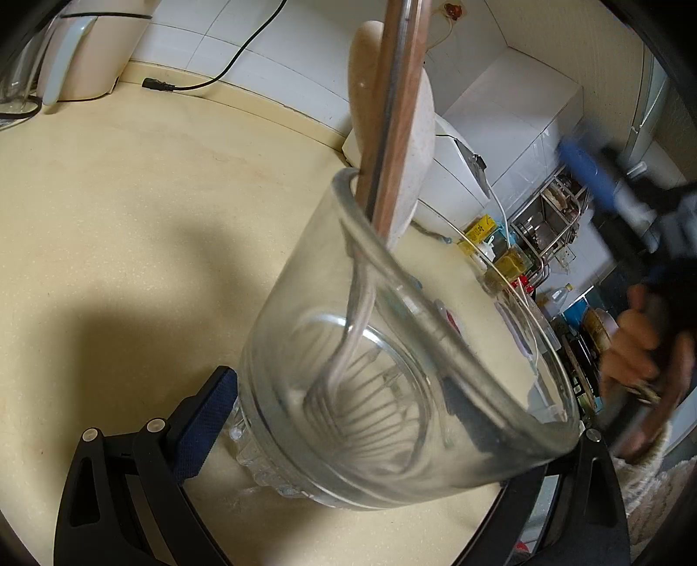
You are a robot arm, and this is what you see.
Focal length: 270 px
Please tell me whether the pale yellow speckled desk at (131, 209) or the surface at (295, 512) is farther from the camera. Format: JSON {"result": "pale yellow speckled desk at (131, 209)"}
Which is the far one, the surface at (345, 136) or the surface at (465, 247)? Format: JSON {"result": "surface at (465, 247)"}
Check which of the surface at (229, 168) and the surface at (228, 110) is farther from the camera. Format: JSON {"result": "surface at (228, 110)"}
